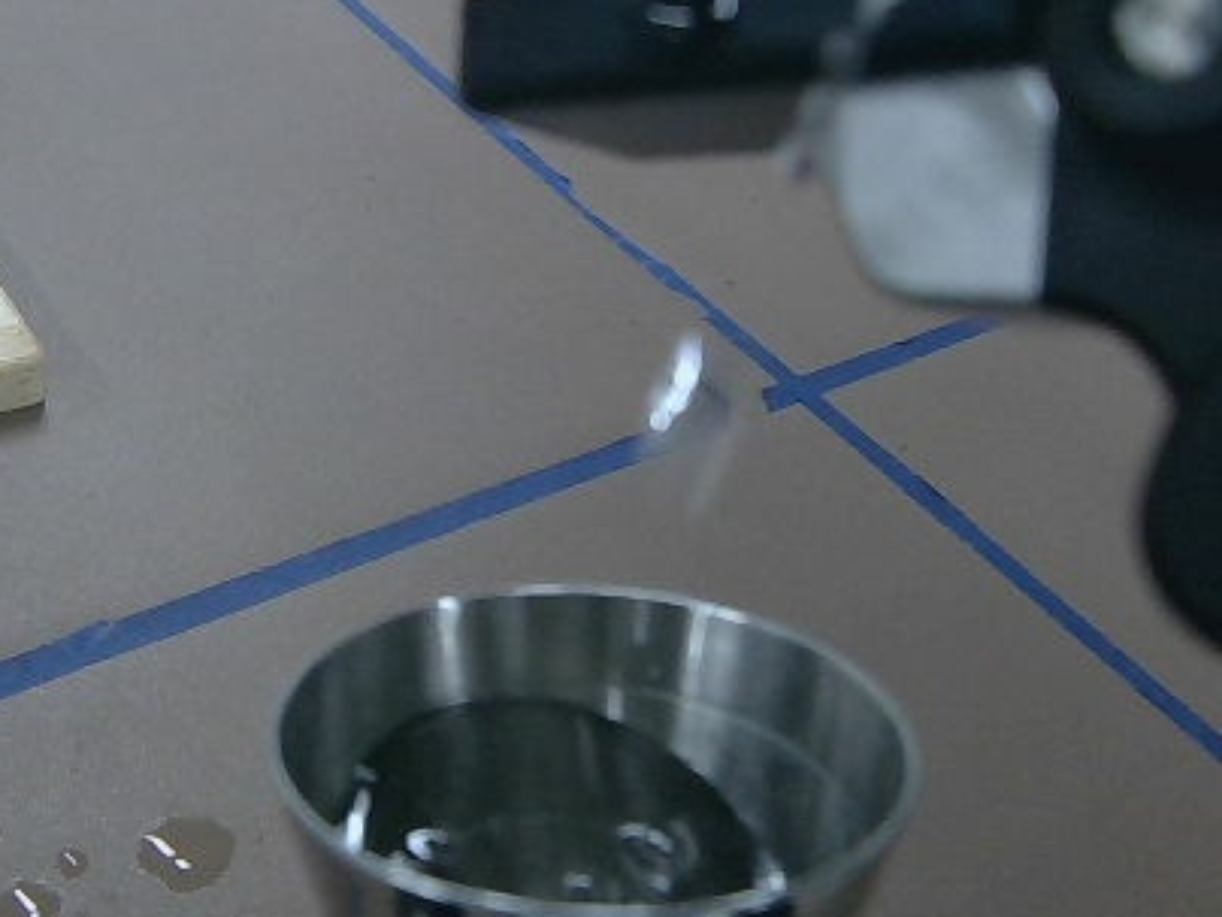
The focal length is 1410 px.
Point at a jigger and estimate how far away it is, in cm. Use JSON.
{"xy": [600, 815], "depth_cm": 15.9}
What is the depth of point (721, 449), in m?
0.454
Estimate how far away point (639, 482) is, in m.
0.433
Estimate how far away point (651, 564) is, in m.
0.406
